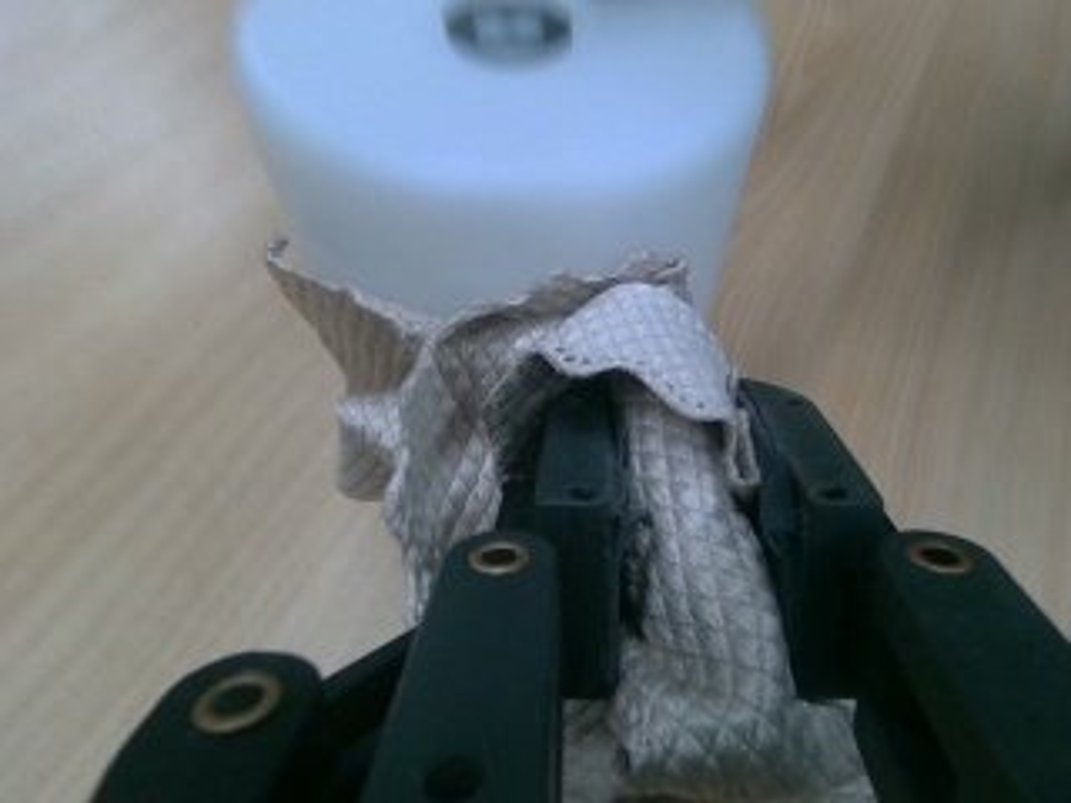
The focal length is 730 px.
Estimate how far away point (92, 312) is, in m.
0.220
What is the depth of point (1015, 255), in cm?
26.9
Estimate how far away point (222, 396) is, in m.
0.208
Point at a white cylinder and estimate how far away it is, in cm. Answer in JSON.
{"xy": [507, 142], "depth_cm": 9.8}
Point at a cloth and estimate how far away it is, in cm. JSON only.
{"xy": [704, 731], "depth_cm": 6.1}
